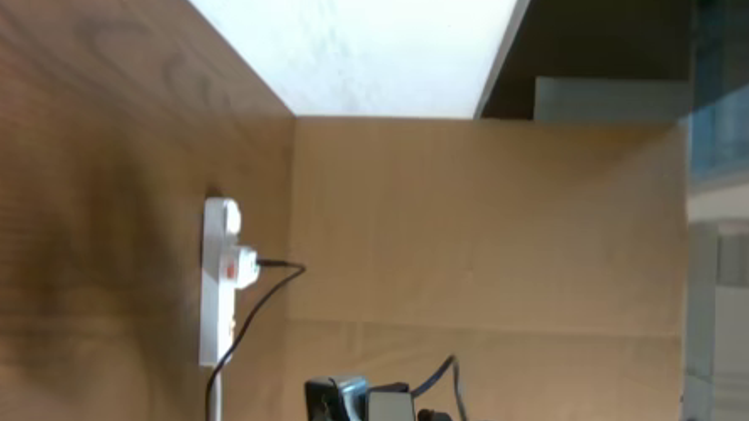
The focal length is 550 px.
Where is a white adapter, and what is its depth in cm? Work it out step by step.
Location: (229, 258)
Opposite edges: (227, 353), (232, 200)
Size in the image = sqrt((232 - 227)^2 + (353 - 200)^2) = 153 px
Real size ≈ 19.6 cm
Distance = focal length * real size / size in the image = 550 * 19.6 / 153 = 70.5 cm
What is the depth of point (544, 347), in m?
1.062
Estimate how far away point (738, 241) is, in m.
3.043
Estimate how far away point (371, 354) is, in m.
1.093
